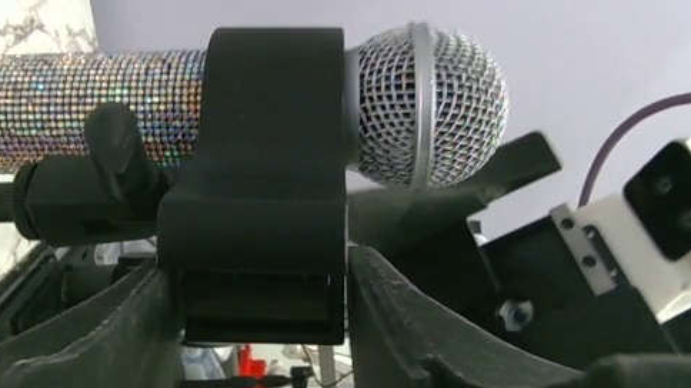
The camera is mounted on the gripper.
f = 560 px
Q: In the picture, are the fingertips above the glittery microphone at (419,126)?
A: No.
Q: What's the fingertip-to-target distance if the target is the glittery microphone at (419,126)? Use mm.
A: 53 mm.
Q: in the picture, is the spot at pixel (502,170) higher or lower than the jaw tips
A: Higher.
